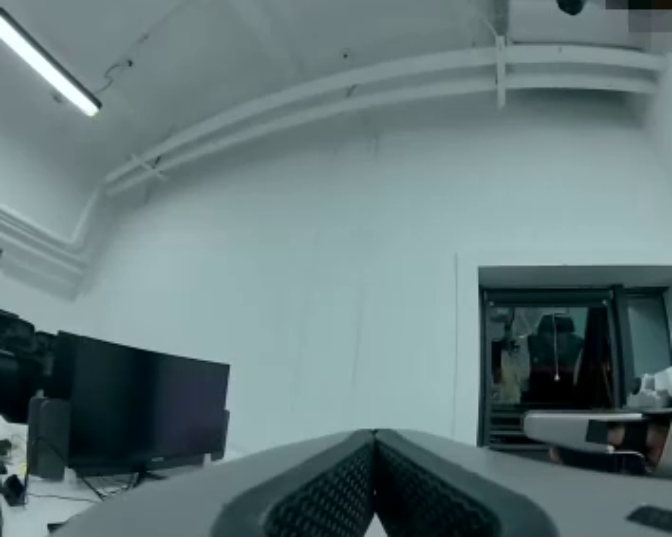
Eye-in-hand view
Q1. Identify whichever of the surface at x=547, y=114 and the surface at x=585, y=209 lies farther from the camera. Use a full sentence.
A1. Of the surface at x=547, y=114 and the surface at x=585, y=209, the one sitting further away is the surface at x=547, y=114.

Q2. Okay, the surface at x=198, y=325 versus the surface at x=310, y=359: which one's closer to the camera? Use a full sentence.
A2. Comparing the surface at x=198, y=325 and the surface at x=310, y=359, the smaller distance from the camera belongs to the surface at x=310, y=359.

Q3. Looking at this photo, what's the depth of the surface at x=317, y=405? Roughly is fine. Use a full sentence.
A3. From where the picture was taken, the surface at x=317, y=405 is about 1.3 meters away.

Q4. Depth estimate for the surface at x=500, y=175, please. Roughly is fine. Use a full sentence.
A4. The range from the camera to the surface at x=500, y=175 is 1.4 meters.

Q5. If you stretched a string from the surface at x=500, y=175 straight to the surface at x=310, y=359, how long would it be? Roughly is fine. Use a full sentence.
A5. The segment joining the surface at x=500, y=175 and the surface at x=310, y=359 has a length of 1.5 meters.

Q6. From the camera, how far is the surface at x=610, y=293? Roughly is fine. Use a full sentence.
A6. The surface at x=610, y=293 sits 1.1 meters from the camera.

